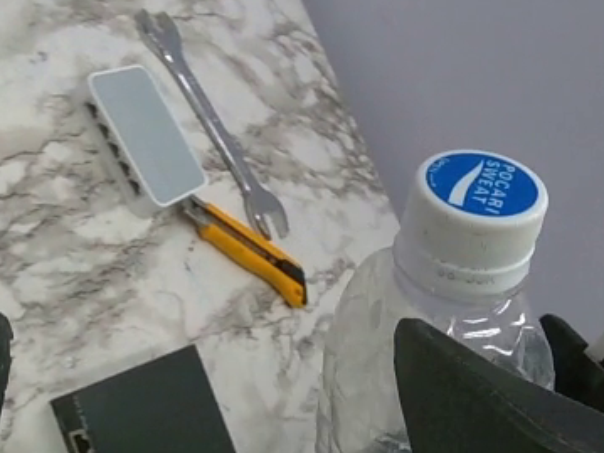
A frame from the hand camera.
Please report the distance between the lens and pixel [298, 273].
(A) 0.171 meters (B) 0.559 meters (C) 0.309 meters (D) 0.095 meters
B
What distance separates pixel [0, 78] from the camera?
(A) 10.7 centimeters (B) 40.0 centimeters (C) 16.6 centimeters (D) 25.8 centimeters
B
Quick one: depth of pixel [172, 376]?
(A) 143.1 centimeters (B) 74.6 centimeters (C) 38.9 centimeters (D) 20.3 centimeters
C
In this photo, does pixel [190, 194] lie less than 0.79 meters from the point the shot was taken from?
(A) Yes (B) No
A
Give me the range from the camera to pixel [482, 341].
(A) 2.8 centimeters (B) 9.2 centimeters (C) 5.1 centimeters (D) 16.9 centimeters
D
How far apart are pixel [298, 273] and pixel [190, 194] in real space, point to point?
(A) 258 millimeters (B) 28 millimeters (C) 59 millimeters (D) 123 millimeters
D
